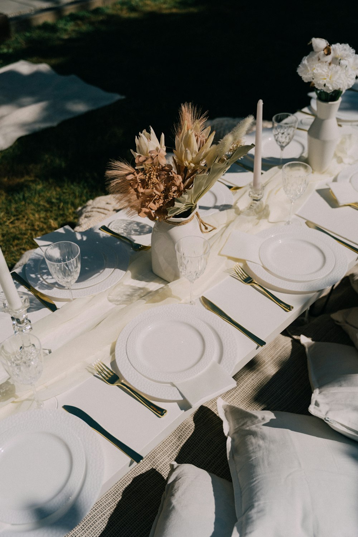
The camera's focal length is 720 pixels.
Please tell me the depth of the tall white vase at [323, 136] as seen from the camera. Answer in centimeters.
217
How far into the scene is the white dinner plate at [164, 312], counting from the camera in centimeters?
171
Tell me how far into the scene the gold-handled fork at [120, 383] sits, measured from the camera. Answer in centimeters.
157
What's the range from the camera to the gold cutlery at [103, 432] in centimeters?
148
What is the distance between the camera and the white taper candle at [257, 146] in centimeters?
191
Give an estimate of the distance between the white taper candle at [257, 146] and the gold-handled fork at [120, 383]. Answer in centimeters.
74
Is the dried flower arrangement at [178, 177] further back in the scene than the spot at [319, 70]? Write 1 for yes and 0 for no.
0
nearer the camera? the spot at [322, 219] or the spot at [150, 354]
spot at [150, 354]
